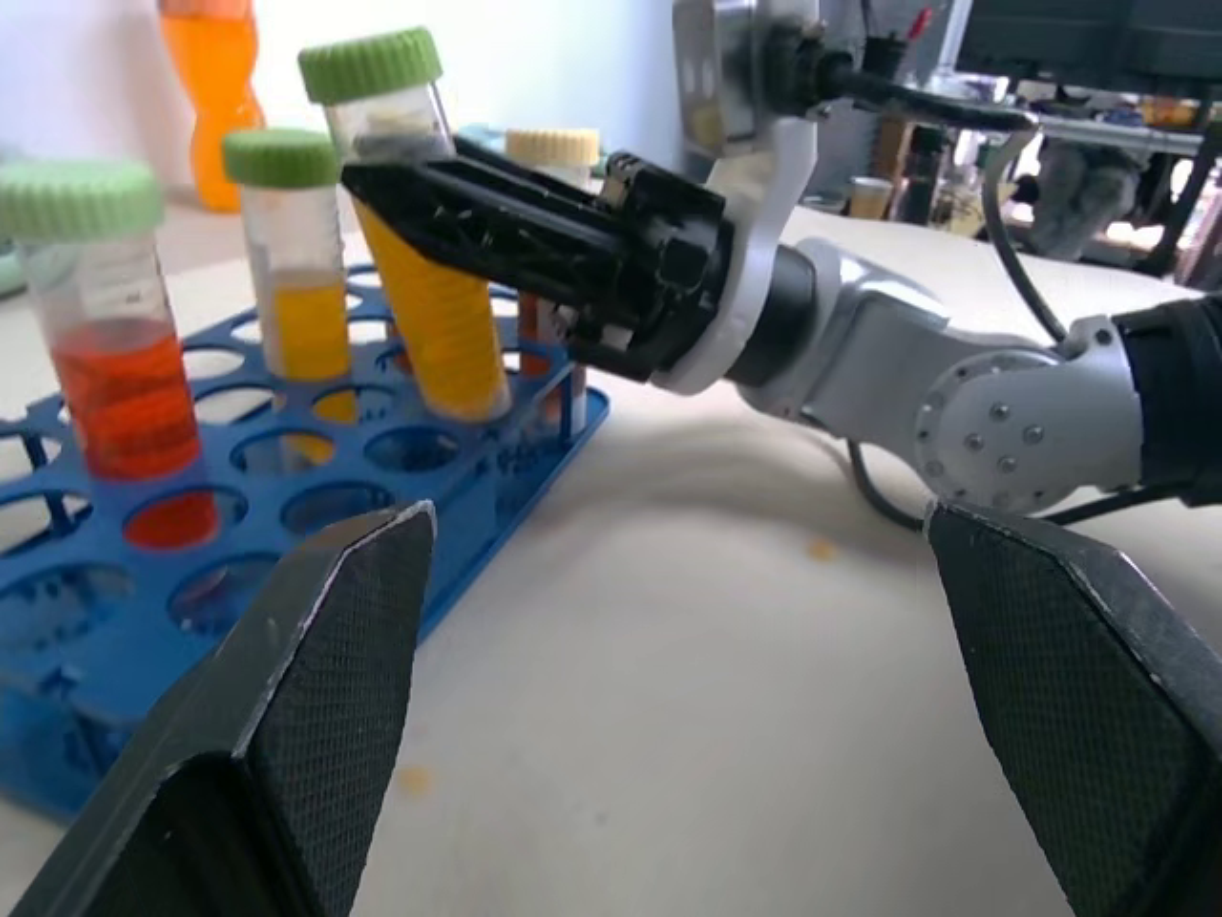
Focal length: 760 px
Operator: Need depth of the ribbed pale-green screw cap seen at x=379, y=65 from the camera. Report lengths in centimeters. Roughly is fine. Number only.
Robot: 18
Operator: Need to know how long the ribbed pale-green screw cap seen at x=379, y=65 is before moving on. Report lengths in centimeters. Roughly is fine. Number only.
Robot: 3
